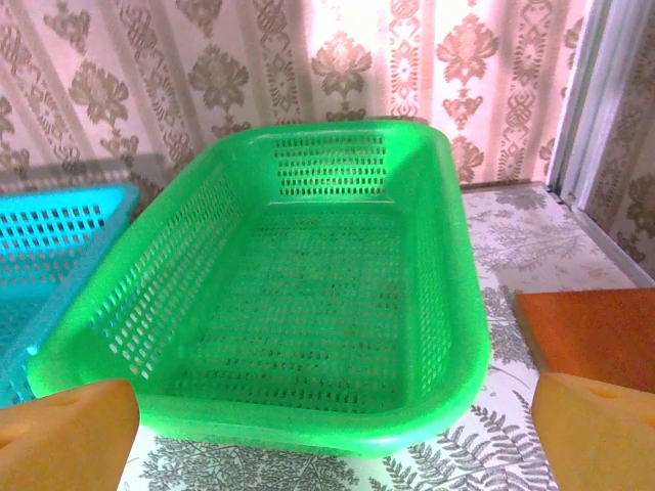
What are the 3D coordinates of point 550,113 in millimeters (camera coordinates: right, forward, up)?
(272, 491, 164)

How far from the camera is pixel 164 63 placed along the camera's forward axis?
0.443 metres

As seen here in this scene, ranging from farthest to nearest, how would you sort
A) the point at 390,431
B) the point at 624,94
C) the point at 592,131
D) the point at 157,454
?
the point at 592,131 → the point at 624,94 → the point at 157,454 → the point at 390,431

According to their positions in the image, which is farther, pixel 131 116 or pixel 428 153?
pixel 131 116

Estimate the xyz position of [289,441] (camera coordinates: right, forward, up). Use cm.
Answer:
(-1.9, 18.1, -8.9)

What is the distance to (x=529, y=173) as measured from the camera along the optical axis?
1.769 ft

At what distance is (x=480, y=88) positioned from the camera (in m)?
0.470

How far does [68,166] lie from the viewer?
1.670 ft

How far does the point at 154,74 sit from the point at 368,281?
0.336 metres

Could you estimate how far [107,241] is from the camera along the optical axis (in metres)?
0.316

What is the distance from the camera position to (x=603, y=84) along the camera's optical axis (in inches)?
17.30

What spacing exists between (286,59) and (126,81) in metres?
0.185

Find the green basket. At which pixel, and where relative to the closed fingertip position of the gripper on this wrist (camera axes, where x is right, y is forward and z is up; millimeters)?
(430, 409), offset (44, 86, -38)

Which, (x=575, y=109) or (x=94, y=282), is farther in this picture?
(x=575, y=109)

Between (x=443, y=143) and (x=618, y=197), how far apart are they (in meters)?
0.232

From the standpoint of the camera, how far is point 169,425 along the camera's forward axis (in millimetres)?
189

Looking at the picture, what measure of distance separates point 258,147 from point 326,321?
0.786 feet

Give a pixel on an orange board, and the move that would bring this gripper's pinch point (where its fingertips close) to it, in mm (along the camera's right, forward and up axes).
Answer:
[594,332], offset (196, 203, -30)

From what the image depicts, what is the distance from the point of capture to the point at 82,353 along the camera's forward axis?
9.72 inches
